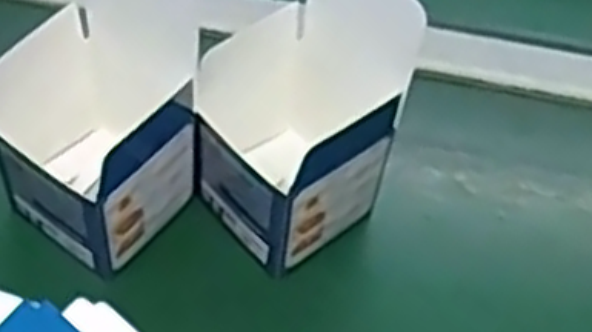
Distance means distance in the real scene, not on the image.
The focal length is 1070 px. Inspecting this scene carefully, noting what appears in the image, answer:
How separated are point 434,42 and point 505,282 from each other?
165mm

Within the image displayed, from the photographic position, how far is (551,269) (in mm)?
680

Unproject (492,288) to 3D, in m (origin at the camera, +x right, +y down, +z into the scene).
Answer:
(0.125, 0.077, 0.675)

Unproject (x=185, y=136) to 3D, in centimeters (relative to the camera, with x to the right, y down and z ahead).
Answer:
(-6.2, -1.7, 59.7)

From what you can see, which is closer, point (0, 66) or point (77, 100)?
point (0, 66)

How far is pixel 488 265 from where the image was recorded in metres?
0.677

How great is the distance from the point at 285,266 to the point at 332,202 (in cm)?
4.9

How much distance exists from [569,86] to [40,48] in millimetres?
359

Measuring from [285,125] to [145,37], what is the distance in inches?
4.23

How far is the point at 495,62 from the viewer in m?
0.724

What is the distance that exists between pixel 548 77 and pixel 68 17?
33.1 centimetres

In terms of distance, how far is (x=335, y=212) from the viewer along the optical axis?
621 millimetres

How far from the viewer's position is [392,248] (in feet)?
2.187

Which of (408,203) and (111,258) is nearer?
(111,258)

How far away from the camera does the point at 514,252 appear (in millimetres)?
680

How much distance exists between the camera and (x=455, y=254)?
2.210ft

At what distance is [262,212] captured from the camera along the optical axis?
0.610 meters

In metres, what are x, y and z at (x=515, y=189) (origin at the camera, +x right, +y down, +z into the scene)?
(0.142, 0.015, 0.690)

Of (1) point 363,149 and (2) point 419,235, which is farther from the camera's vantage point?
(2) point 419,235

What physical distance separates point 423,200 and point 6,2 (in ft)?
1.121

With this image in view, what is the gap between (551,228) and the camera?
68.5 centimetres
